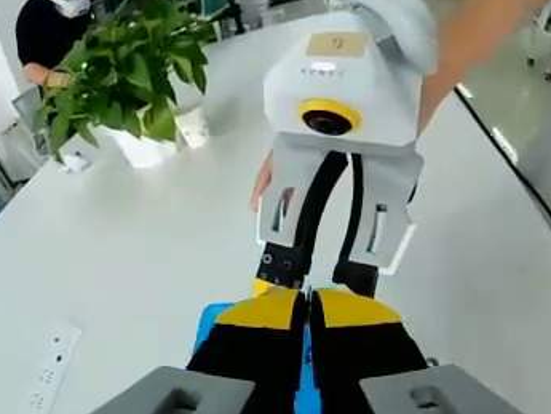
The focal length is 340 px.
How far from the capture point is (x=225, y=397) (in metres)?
0.059

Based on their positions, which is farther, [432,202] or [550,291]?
[432,202]

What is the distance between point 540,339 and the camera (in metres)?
0.211

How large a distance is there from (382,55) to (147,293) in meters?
0.390

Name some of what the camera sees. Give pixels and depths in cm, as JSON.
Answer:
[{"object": "potted plant", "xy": [123, 80], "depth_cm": 51.4}]

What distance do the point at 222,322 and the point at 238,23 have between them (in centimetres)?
190.0

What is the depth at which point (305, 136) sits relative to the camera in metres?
0.181

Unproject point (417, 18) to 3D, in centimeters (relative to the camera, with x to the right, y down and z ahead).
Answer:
(6.0, -7.8, 11.8)

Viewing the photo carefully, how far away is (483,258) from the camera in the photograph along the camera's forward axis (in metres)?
0.298

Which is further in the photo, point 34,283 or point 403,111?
point 34,283

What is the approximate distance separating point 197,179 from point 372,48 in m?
0.493

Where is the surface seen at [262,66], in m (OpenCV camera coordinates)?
(-0.046, -0.443, 1.009)

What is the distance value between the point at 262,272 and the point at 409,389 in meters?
0.137

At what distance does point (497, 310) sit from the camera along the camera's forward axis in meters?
0.251

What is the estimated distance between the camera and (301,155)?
0.624 feet

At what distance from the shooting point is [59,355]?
0.345 metres

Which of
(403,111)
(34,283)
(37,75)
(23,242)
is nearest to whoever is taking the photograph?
(403,111)

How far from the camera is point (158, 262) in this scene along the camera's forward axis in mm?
443
